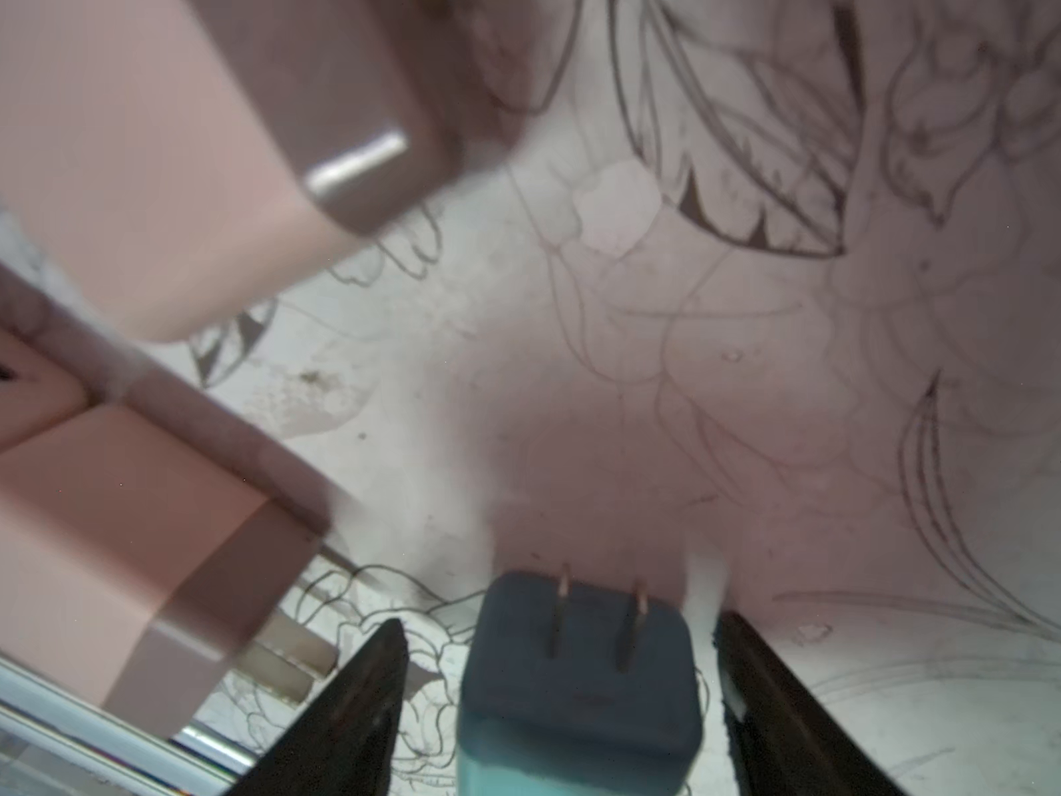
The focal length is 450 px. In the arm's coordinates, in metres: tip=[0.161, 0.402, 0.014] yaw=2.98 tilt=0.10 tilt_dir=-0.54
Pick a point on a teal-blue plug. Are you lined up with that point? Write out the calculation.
Teal-blue plug: pixel (579, 721)
Where the gripper would land: (566, 646)
Gap right in the image ≈ 0.004 m
Gap up in the image ≈ 0.012 m (as if seen from straight overhead; perspective puts the point's pixel below the landing spot)
Image right, in the arm's axes = (cos(yaw), sin(yaw)) = (cos(2.98), sin(2.98)) = (-0.987, 0.161)
Image up, in the arm's axes = (-sin(yaw), cos(yaw)) = (-0.161, -0.987)
Move = gap right × image right + gap up × image up = 0.004 × (-0.987, 0.161) + 0.012 × (-0.161, -0.987) = (-0.006, -0.011) m
Target = tip + move = (0.161, 0.402) + (-0.006, -0.011) = (0.155, 0.391) m
Length of the move = √((-0.006)² + (-0.011)²) = 0.013 m
Lined up (within 0.02 m)? 0.013 < 0.02, so yes
